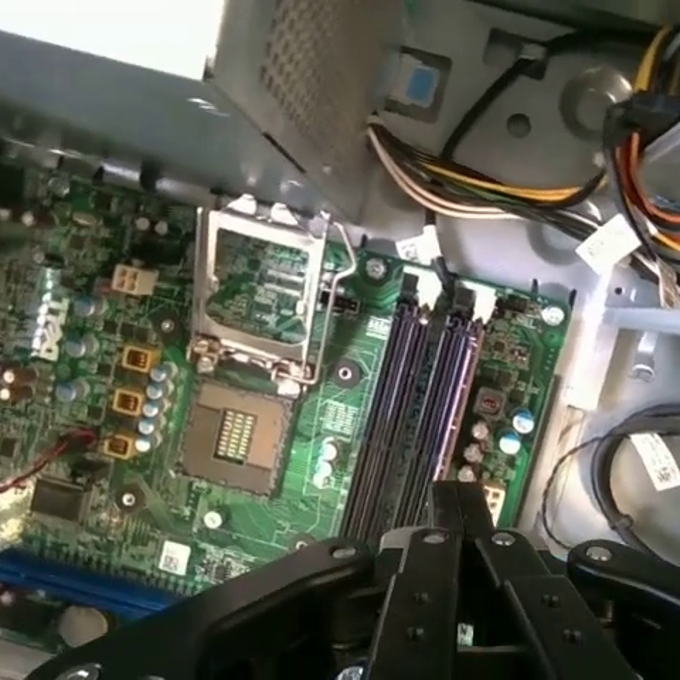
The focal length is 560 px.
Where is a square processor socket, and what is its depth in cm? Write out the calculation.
Location: (235, 438)
Opposite edges: (187, 427), (284, 449)
Size in pixels = √((284 - 187)² + (449 - 427)²) = 99 px
Actual size ≈ 4.1 cm
Depth = focal length · actual size / size in pixels = 560 · 4.1 / 99 = 23.2 cm
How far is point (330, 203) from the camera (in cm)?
18.1
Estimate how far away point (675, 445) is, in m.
0.24
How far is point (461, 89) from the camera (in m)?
0.23
